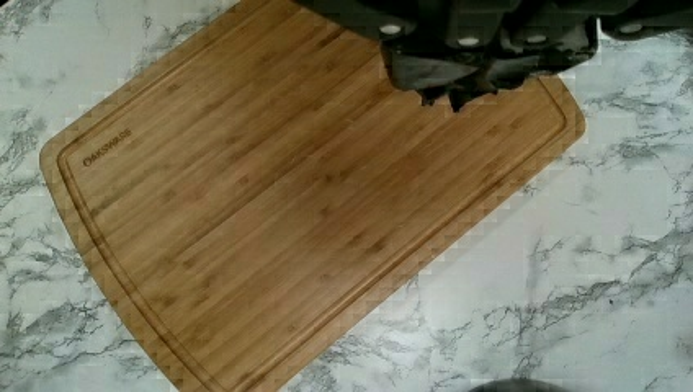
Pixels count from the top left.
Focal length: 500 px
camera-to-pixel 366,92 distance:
0.451 m
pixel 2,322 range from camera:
0.433 m
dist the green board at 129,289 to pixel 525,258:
not found
